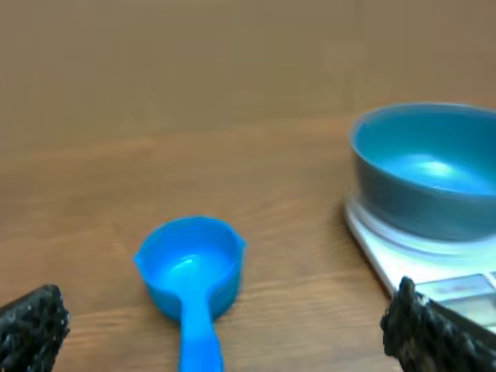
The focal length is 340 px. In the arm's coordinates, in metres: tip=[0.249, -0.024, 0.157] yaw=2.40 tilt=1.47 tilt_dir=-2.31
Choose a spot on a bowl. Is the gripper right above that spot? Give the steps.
Bowl: pixel (456, 167)
Going straight down, the gripper lands: below the picture
Error right in the picture: about 0.233 m
Error up in the picture: about 0.255 m
Picture right, in the arm's axes = (cos(yaw), sin(yaw)) = (cos(2.40), sin(2.40)) = (-0.737, 0.675)
Picture up, in the arm's axes = (-sin(yaw), cos(yaw)) = (-0.675, -0.737)
Move = error right * picture right + error up * picture up = 0.233 * (-0.737, 0.675) + 0.255 * (-0.675, -0.737) = (-0.344, -0.031) m
Target = tip + move = (0.249, -0.024) + (-0.344, -0.031) = (-0.095, -0.055) m
Distance to move = sqrt((-0.344)^2 + (-0.031)^2) = 0.345 m
Lined up (within 0.02 m)? 0.345 >= 0.02, so no
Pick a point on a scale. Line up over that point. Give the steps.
Scale: pixel (469, 269)
Going straight down, the gripper lands: below the picture
Error right in the picture: about 0.188 m
Error up in the picture: about 0.138 m
Picture right, in the arm's axes = (cos(yaw), sin(yaw)) = (cos(2.40), sin(2.40)) = (-0.737, 0.675)
Picture up, in the arm's axes = (-sin(yaw), cos(yaw)) = (-0.675, -0.737)
Move = error right * picture right + error up * picture up = 0.188 * (-0.737, 0.675) + 0.138 * (-0.675, -0.737) = (-0.232, 0.025) m
Target = tip + move = (0.249, -0.024) + (-0.232, 0.025) = (0.017, 0.001) m
Distance to move = sqrt((-0.232)^2 + 0.025^2) = 0.233 m
Lined up before moving (within 0.02 m)? 0.233 >= 0.02, so no
